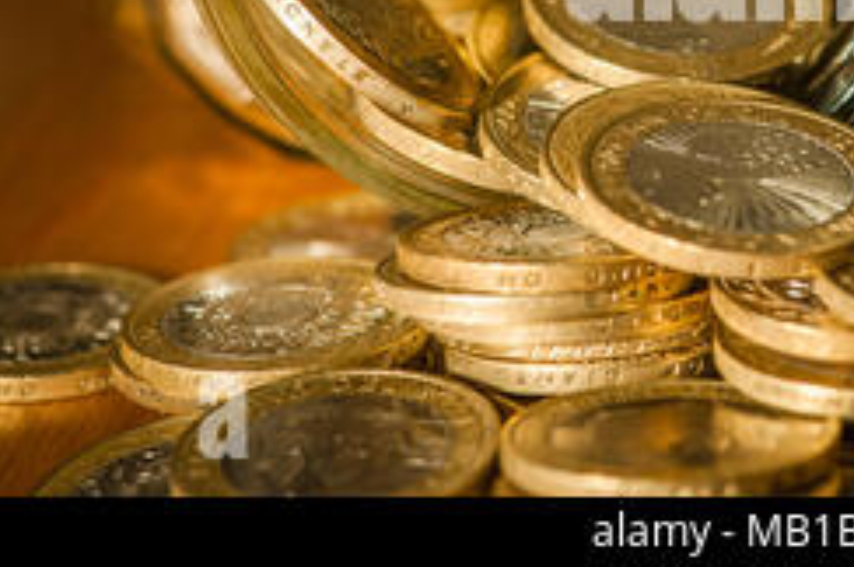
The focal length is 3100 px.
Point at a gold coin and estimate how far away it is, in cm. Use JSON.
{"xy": [666, 446], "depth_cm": 26.8}
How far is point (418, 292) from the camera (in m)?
0.287
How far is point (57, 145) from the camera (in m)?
0.365
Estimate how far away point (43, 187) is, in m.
0.354
